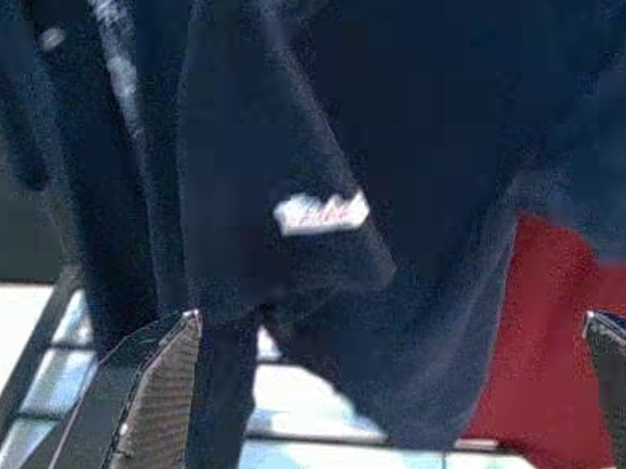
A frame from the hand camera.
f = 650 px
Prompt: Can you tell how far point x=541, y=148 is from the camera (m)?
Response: 0.309 m

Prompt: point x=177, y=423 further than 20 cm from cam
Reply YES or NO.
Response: NO

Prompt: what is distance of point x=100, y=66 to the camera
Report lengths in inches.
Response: 15.4 in

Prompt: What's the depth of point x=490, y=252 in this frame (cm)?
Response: 36.1 cm

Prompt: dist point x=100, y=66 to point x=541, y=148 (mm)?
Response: 256 mm

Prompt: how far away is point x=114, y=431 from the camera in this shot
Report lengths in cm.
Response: 7.8 cm

